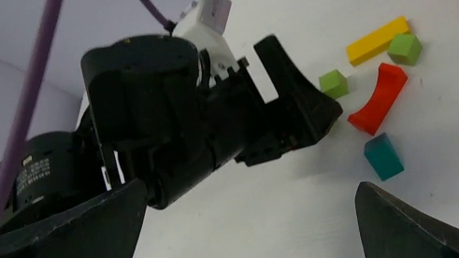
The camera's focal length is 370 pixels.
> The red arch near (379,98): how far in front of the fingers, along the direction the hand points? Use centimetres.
roughly 21.2 cm
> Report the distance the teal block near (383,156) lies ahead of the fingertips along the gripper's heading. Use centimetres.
roughly 14.5 cm
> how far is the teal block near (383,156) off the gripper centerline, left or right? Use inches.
4.9 in to the right
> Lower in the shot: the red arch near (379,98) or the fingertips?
the fingertips
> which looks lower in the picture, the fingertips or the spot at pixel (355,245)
the spot at pixel (355,245)
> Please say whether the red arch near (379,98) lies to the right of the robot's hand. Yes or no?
yes
